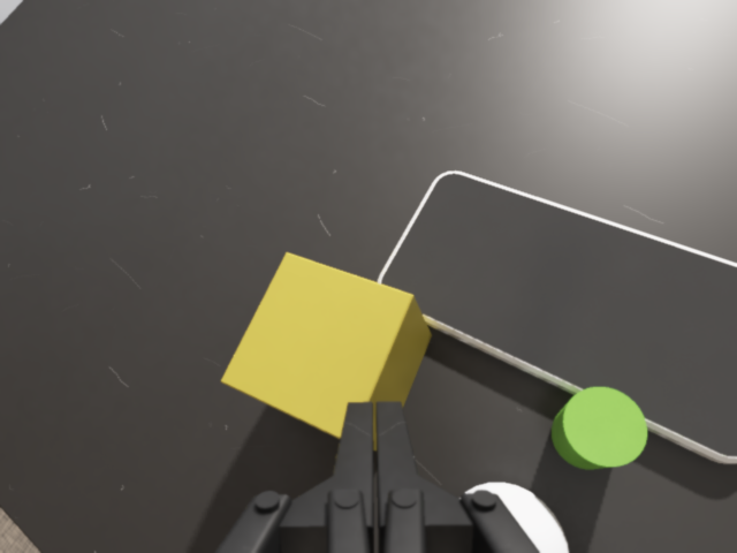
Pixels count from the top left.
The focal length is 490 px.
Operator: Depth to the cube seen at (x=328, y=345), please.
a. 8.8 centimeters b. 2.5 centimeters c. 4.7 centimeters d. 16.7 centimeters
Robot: d.
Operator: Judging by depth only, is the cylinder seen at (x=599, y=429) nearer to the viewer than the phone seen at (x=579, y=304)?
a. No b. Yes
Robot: b.
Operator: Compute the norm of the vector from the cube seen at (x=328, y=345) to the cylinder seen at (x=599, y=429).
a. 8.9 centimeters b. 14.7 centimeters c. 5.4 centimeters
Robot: a.
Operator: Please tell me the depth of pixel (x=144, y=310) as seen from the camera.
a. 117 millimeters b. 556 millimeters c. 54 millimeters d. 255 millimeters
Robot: d.
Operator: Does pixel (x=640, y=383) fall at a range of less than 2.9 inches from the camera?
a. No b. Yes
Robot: a.
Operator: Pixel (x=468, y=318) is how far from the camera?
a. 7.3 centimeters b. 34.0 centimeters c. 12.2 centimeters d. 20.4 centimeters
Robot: d.
